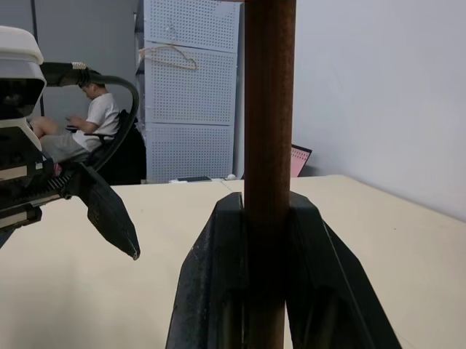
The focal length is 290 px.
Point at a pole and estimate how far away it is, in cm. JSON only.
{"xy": [269, 18], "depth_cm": 6.4}
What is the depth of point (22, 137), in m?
0.171
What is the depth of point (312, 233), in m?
0.067
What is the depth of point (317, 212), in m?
0.073
